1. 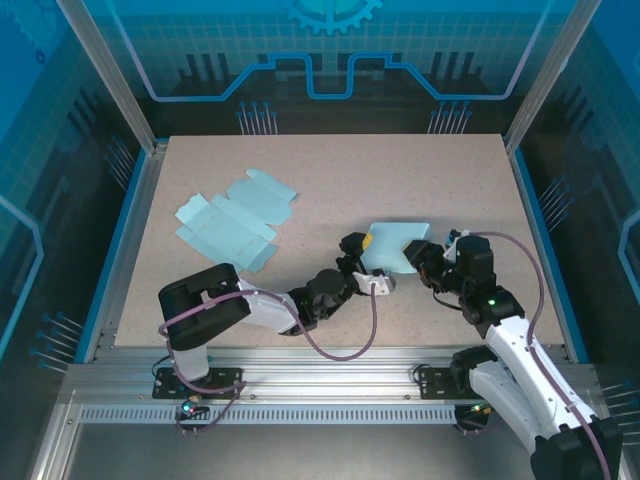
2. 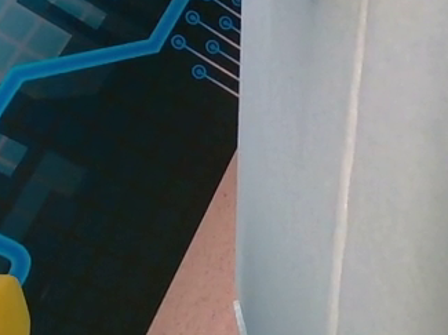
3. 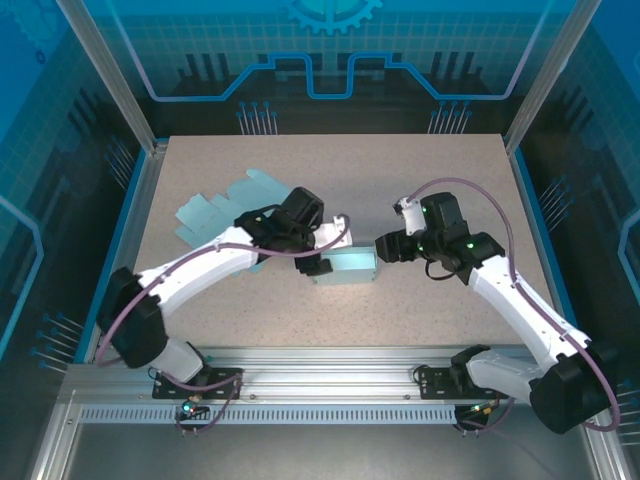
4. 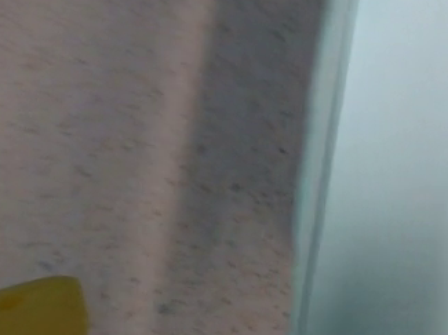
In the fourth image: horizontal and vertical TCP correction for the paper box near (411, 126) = 3.2 centimetres to the right and 0.6 centimetres up
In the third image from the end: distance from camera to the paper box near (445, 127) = 6.1 centimetres
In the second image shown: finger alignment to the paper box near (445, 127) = 1.8 centimetres to the right and 4.3 centimetres up
